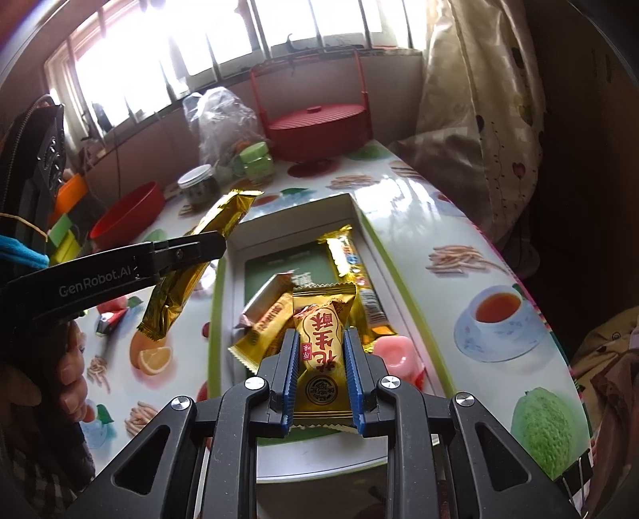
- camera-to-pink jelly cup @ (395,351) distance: 12.6 cm
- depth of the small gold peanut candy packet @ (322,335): 11.2 cm
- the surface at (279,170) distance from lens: 43.7 cm
